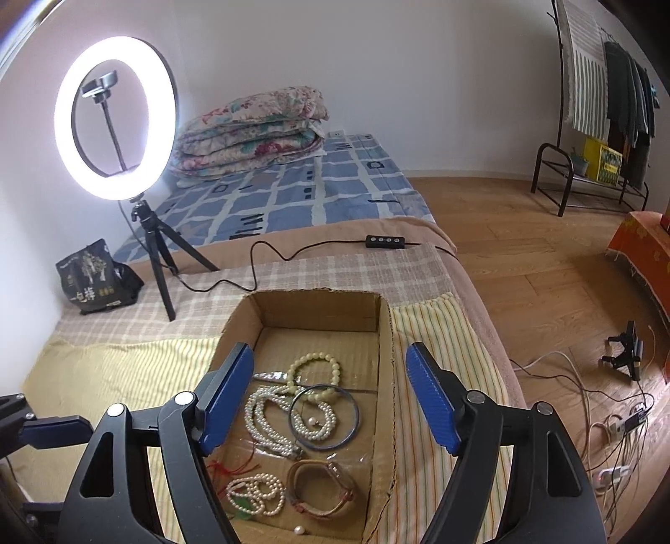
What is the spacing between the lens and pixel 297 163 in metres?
0.956

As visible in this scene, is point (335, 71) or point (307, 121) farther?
point (335, 71)

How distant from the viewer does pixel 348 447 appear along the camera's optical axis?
0.208 metres

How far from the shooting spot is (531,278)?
0.748m

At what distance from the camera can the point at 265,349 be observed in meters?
0.307

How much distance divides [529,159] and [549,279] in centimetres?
120.3

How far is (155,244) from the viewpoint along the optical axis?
35.3 centimetres

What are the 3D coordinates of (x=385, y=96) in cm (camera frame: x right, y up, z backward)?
(31.5, 102.6, -117.1)

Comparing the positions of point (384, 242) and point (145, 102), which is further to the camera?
point (384, 242)

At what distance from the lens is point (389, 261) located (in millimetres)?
407

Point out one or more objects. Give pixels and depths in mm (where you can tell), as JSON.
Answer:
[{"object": "loose pearl", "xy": [298, 530]}, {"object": "long pearl necklace", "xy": [264, 426]}, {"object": "brown strap watch", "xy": [323, 488], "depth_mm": 177}, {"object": "cream bead bracelet", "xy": [315, 368]}, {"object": "black bag", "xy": [94, 278]}, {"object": "dark blue bangle", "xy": [323, 416]}]

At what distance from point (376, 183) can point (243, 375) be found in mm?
713

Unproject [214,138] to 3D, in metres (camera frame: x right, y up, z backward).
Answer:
(-0.481, 0.585, -0.888)

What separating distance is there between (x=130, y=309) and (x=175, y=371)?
0.237 meters

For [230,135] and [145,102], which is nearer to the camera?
[145,102]

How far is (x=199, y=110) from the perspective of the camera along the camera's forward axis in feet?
3.735

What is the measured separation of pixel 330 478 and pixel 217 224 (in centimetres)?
64.1

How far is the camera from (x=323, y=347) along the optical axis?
29.9cm
